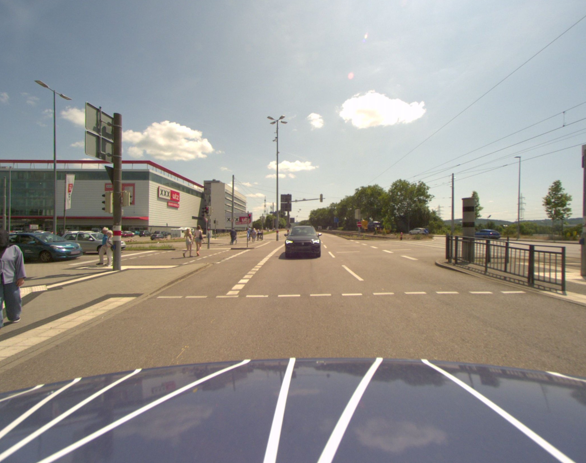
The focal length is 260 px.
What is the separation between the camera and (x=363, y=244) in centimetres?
2043

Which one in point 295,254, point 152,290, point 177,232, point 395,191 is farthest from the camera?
point 395,191

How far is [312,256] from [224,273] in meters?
5.41

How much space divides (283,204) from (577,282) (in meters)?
31.7

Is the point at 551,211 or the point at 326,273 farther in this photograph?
the point at 551,211

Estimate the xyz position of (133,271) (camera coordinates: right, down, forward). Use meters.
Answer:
(-6.66, 1.66, 10.77)

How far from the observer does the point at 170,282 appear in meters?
7.97

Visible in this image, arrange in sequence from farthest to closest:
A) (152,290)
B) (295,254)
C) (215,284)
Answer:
(295,254) > (215,284) > (152,290)

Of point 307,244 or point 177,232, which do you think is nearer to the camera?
point 307,244

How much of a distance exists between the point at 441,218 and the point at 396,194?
40.6 feet

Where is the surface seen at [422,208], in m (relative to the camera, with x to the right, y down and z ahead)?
(30.90, -5.53, 60.91)

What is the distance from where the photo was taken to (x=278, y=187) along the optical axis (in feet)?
98.4

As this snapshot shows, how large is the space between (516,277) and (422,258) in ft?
15.9

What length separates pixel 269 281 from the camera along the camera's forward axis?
8048 millimetres

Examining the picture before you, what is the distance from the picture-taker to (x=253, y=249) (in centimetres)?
1886

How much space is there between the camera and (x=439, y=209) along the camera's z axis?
210ft

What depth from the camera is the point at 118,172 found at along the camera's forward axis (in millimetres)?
10124

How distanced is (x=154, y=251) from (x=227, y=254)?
6.20 m

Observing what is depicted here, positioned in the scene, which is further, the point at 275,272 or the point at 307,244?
the point at 307,244

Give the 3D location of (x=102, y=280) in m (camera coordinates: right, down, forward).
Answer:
(-6.67, 1.71, 9.02)

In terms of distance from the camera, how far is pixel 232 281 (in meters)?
8.14

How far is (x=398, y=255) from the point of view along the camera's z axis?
43.1 feet

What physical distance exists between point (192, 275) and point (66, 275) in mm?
5267
